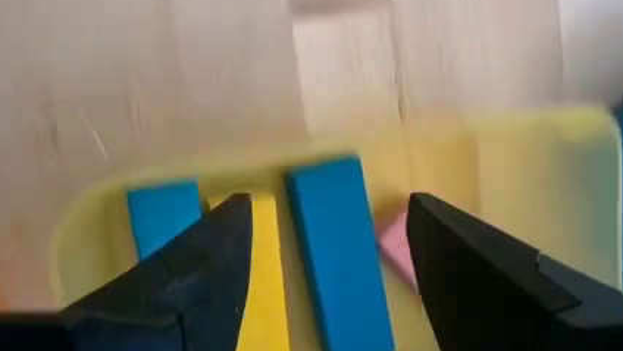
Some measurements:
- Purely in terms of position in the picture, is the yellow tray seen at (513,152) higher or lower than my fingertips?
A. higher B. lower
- A
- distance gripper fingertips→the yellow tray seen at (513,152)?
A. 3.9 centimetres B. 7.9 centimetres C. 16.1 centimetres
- C
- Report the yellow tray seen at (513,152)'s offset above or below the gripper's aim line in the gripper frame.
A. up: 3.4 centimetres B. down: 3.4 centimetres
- B
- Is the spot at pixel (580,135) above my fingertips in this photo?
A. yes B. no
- A
